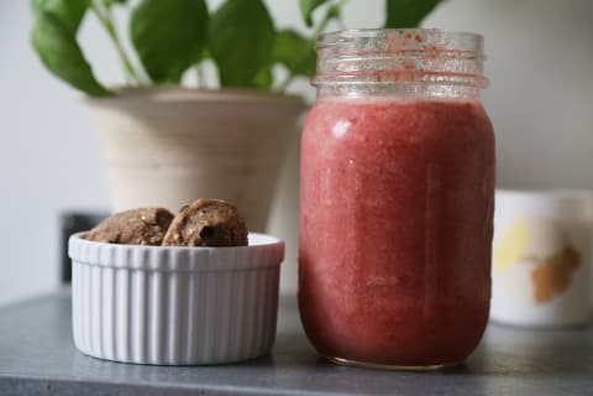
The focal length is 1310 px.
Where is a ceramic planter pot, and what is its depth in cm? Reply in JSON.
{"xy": [195, 147], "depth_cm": 64.9}
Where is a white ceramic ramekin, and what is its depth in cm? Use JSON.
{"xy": [176, 302], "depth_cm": 52.5}
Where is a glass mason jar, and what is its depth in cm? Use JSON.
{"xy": [395, 199], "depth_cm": 52.1}
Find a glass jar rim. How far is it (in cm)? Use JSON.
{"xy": [400, 57], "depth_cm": 53.2}
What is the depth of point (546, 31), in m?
0.71
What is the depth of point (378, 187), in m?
0.52
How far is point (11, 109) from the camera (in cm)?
80.4
